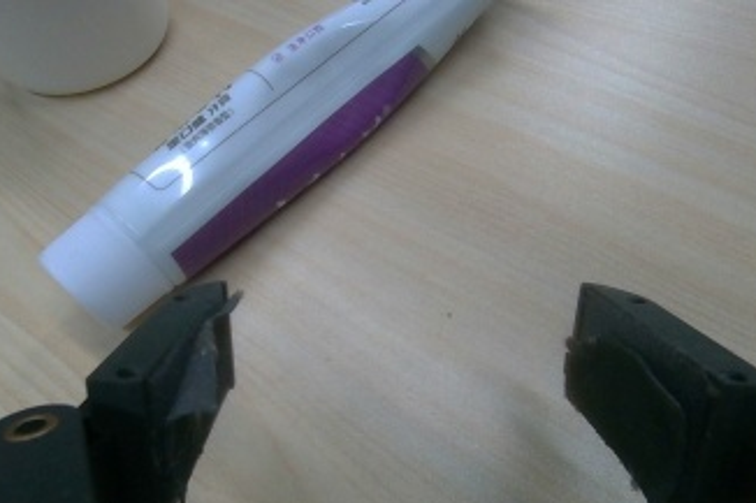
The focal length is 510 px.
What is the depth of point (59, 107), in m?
0.191
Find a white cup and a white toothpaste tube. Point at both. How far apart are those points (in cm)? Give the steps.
White cup: at (66, 45), depth ≈ 17.6 cm
White toothpaste tube: at (277, 128), depth ≈ 14.2 cm
Gap in the image plane ≈ 8.9 cm
Depth gap = 17.6 - 14.2 = 3.4 cm
Straight-line distance = √(gap in the image plane² + depth gap²) = √(8.9² + 3.4²) = 9.5 cm
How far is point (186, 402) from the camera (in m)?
0.075
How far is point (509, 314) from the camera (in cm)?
13.6
